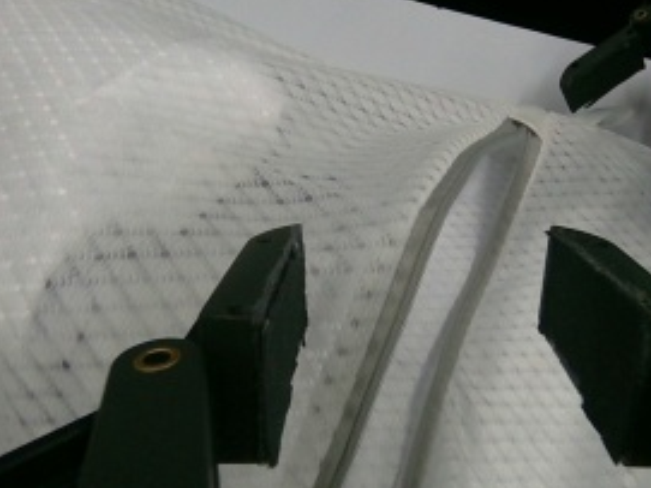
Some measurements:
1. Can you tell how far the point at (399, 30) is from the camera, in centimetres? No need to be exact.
Around 33 centimetres.
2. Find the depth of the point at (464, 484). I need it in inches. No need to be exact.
Around 7 inches.
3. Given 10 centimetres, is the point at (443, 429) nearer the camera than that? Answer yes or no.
No.
